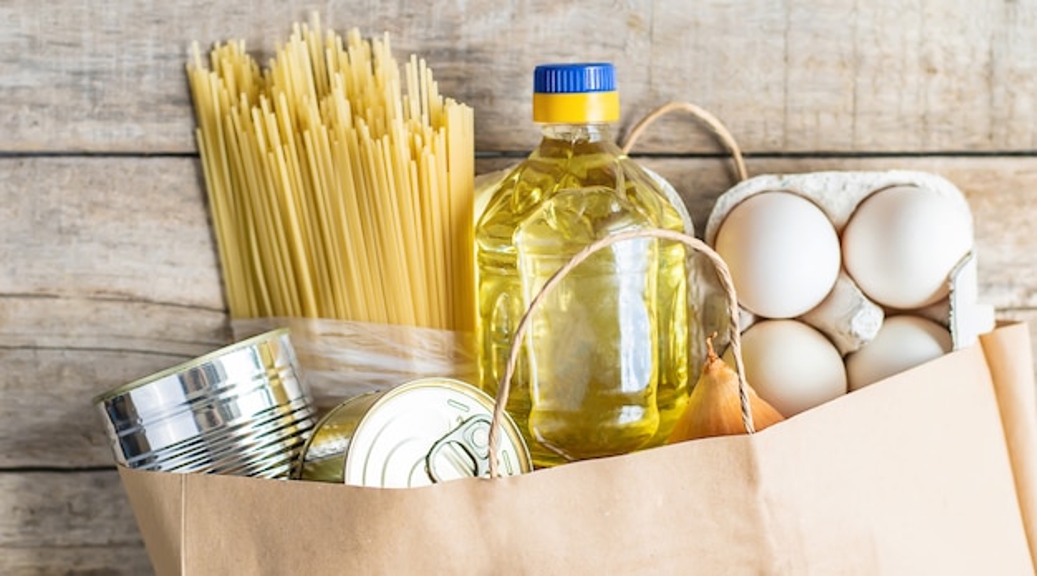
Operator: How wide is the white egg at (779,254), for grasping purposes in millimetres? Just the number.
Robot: 46
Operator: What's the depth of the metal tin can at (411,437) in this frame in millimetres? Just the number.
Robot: 560
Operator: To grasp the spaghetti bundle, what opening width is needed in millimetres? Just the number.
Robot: 104
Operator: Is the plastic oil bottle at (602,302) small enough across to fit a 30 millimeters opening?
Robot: No.
